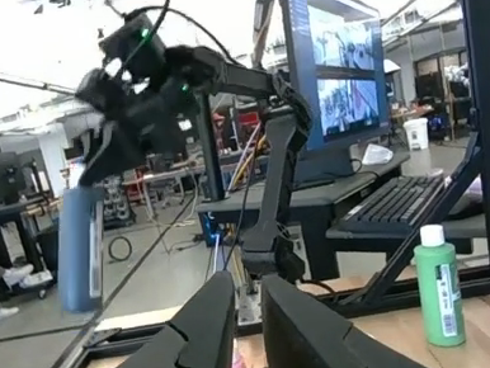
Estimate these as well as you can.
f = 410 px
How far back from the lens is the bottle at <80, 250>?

Roughly 43.7 centimetres.

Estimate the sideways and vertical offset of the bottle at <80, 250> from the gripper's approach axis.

Left: 14.8 centimetres, then down: 12.6 centimetres.

